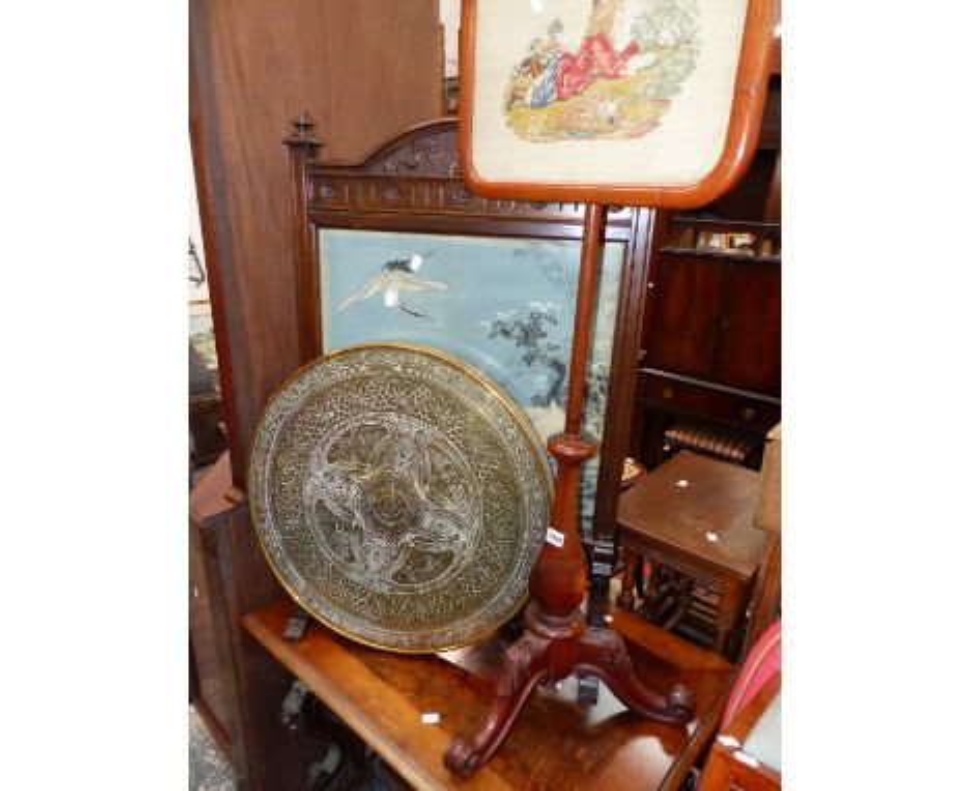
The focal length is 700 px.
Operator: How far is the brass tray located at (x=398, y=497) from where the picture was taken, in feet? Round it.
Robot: 4
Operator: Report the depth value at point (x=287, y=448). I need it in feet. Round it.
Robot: 5
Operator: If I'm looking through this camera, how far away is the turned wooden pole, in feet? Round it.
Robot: 4
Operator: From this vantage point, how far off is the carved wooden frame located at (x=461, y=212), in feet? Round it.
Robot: 4
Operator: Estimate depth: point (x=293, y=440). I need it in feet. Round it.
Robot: 5
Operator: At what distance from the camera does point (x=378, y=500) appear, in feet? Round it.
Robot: 4
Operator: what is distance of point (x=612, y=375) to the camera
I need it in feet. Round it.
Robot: 4
